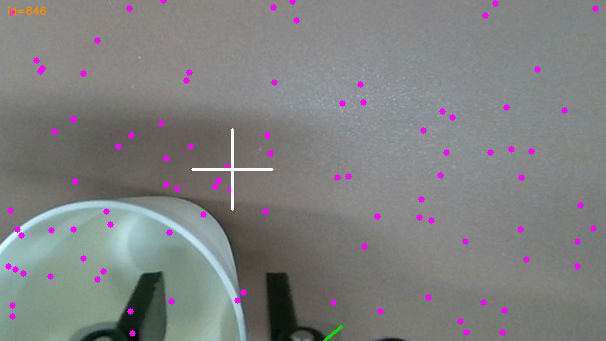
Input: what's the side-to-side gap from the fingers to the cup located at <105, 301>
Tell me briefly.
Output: Around 0.042 metres left.
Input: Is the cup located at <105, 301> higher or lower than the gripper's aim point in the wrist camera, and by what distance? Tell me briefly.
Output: Approximately 0.012 metres down.
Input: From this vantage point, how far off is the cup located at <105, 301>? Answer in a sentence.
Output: I'd estimate 0.184 metres.
